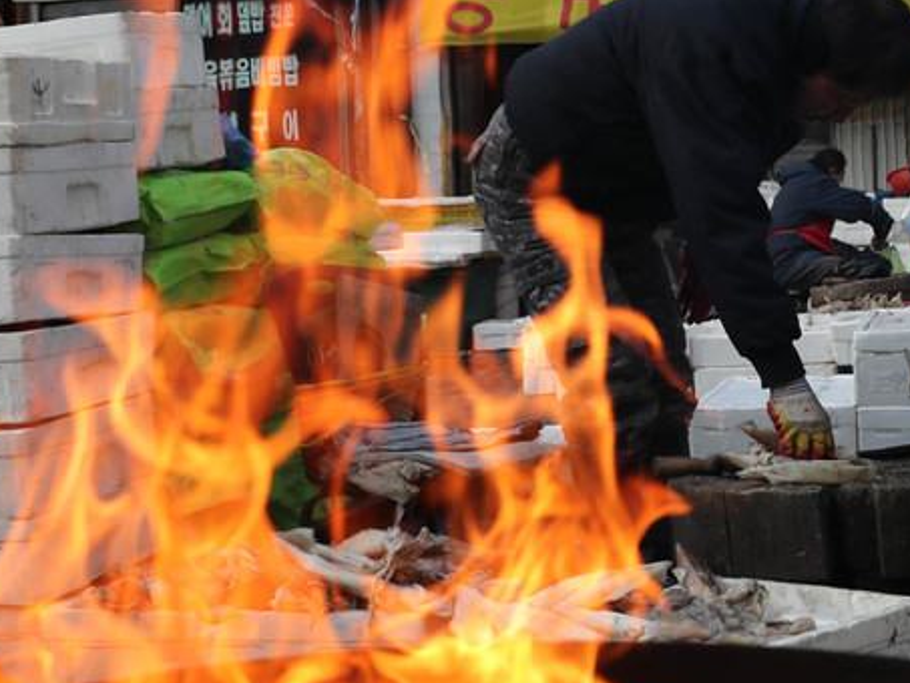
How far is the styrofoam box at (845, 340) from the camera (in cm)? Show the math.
Endpoints: (864, 311), (839, 371)
Physical size ~ 28.6 cm
Size in pixels = sqrt((864 - 839)**2 + (371 - 311)**2) = 65 px
Focal length ~ 1680 px
Depth = focal length * physical size / size in pixels = 1680 * 28.6 / 65 = 739.2 cm
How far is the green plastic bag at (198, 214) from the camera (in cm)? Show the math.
Endpoints: (141, 214), (258, 194)
Physical size ~ 37.0 cm
Size in pixels = sqrt((258 - 141)**2 + (214 - 194)**2) = 119 px
Depth = focal length * physical size / size in pixels = 1680 * 37.0 / 119 = 522.4 cm
